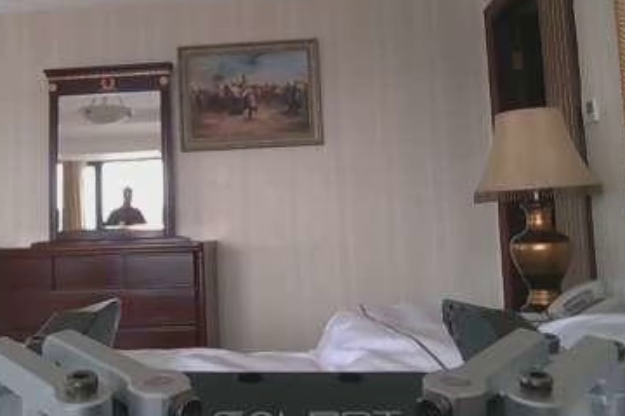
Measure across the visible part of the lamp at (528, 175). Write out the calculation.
True span ~ 58.2 cm
Endpoints: (501, 113), (569, 265)
Apparent span = sqrt((569 - 501)**2 + (265 - 113)**2) = 167 px
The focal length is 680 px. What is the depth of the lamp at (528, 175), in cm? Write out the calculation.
Distance = focal length * true span / apparent span = 680 * 58.2 / 167 = 237.0 cm
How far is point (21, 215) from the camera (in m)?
3.87
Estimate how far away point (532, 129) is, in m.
2.38
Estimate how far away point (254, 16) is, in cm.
389.9
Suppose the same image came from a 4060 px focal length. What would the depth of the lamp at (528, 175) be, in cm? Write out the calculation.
Distance = focal length * true span / apparent span = 4060 * 58.2 / 167 = 1414.9 cm
